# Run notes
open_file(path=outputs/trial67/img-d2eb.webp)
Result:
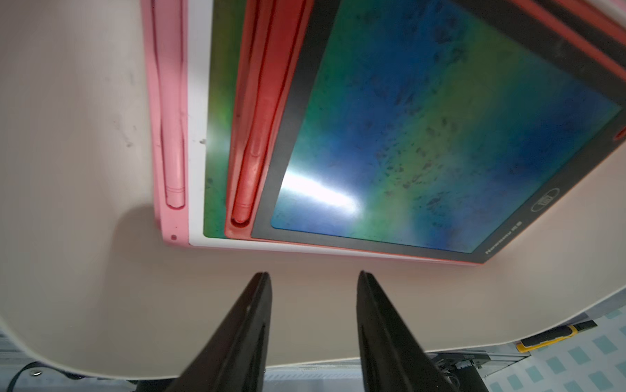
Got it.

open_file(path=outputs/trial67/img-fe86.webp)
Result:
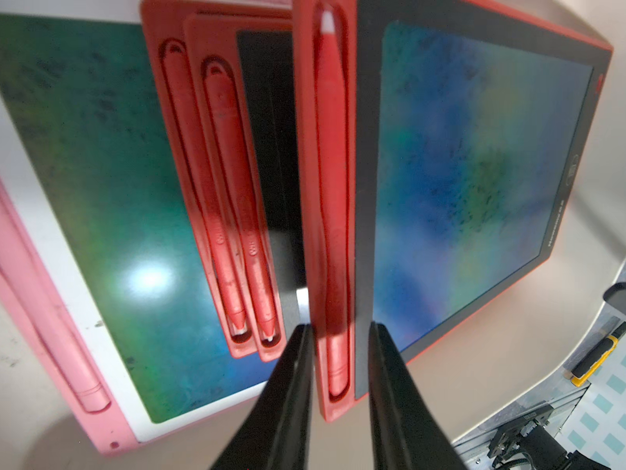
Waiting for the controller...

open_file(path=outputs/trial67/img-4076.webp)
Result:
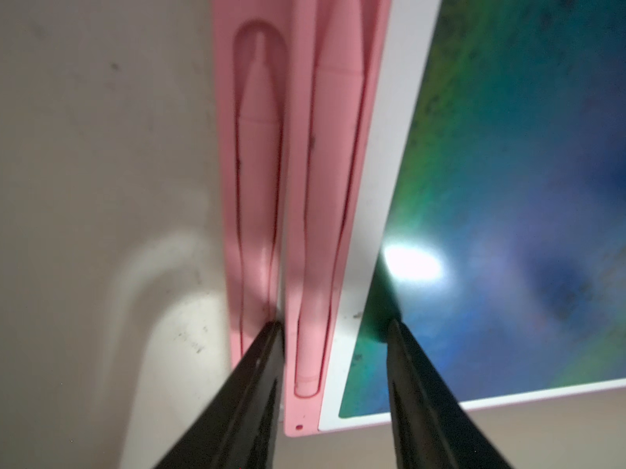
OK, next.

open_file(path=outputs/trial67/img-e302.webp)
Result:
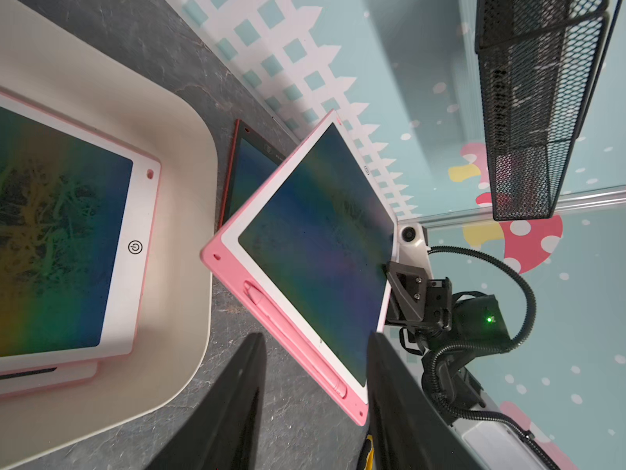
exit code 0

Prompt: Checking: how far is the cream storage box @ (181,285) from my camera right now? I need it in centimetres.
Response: 27.0 cm

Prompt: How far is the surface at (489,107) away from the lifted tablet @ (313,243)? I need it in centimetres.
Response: 26.0 cm

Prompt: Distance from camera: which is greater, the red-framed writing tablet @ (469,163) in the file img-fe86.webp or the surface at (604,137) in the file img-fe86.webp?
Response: the surface at (604,137) in the file img-fe86.webp

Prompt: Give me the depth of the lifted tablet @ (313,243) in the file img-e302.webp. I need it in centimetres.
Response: 21.8 cm

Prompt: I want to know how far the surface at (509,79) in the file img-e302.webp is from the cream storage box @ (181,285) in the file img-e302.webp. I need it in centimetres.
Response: 39.0 cm

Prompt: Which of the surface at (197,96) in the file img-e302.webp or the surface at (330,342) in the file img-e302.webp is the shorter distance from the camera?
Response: the surface at (330,342) in the file img-e302.webp

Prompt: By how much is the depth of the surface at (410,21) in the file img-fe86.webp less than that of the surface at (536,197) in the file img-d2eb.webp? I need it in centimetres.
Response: 8.7 cm

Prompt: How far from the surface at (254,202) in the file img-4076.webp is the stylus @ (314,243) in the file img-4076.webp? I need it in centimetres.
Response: 2.0 cm

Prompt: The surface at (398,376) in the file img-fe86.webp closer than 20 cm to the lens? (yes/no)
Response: yes

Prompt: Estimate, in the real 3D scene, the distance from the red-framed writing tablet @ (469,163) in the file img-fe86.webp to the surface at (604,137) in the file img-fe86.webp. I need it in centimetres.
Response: 12.8 cm

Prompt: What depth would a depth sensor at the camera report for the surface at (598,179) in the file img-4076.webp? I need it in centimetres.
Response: 6.9 cm

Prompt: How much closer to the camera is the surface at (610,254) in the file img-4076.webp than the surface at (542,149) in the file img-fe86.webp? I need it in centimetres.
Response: 5.0 cm

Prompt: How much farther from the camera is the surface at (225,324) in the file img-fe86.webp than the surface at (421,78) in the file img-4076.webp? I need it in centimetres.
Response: 8.5 cm

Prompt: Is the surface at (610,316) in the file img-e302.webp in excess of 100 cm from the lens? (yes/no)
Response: no

